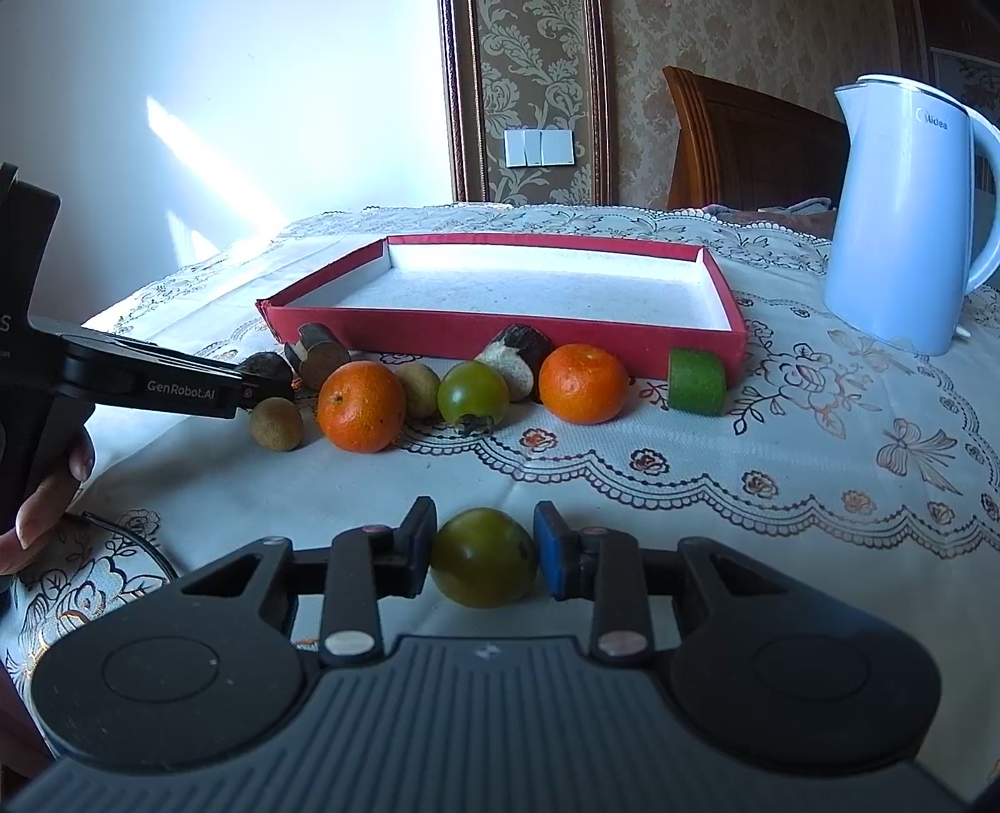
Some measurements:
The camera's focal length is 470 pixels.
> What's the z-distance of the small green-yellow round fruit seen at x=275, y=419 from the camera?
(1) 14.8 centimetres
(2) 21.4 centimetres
2
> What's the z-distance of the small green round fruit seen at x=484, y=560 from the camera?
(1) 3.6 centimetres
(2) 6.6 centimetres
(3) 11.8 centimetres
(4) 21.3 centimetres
3
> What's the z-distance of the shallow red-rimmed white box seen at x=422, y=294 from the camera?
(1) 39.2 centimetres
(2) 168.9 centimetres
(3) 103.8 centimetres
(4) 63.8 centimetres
1
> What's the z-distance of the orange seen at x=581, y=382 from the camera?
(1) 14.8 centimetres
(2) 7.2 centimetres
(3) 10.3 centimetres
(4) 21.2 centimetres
4
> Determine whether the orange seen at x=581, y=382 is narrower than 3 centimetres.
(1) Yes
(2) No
2
